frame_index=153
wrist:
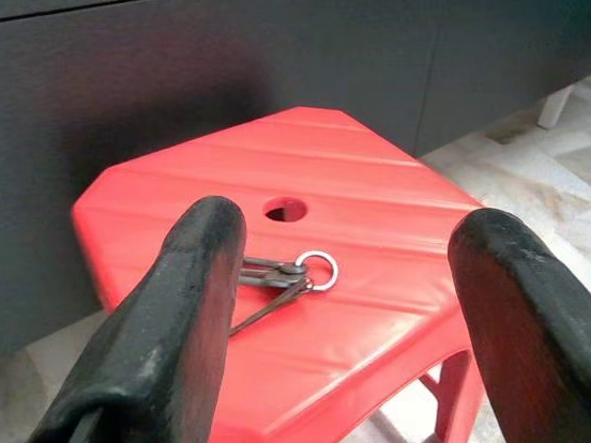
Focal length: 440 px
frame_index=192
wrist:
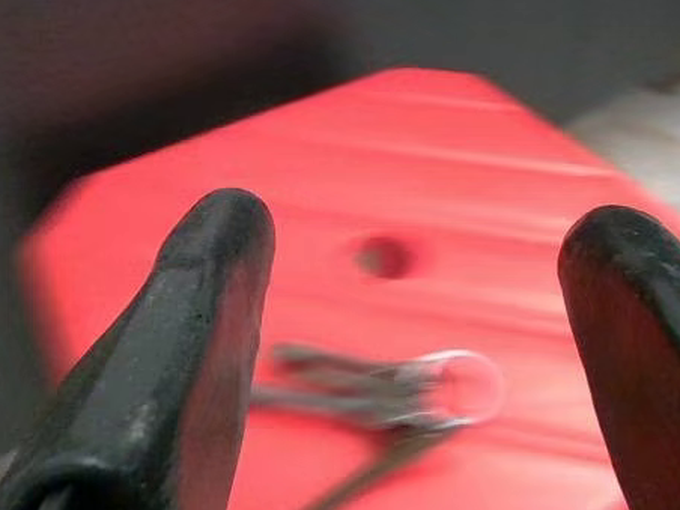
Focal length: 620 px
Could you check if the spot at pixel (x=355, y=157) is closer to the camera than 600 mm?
yep

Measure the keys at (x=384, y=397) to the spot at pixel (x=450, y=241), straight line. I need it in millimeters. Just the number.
90

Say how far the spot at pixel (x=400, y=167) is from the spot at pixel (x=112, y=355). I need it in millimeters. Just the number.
272

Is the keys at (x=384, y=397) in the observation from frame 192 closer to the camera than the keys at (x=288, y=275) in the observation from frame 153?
yep

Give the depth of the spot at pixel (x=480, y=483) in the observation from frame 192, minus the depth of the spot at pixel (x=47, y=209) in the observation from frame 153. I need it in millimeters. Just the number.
-212

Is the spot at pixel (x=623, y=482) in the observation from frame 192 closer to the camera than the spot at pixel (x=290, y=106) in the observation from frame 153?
yep

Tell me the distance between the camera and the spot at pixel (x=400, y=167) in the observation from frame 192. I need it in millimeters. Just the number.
323

